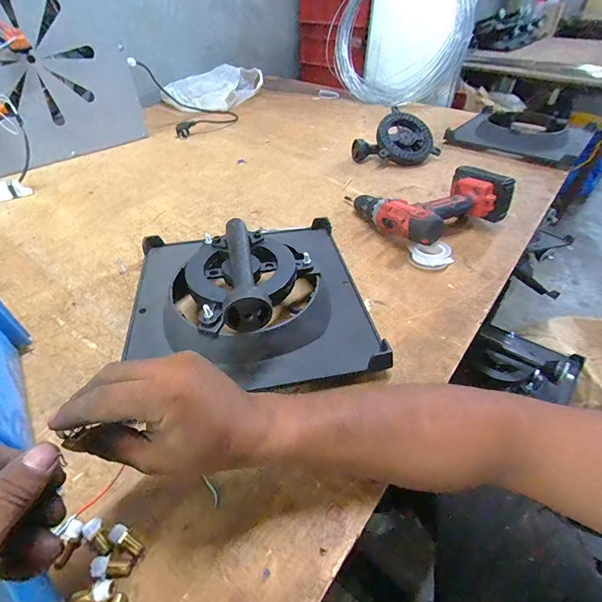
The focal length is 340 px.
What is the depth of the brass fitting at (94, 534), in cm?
27.6
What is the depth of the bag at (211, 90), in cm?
121.2
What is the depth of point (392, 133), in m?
0.78
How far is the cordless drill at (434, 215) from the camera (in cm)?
59.8
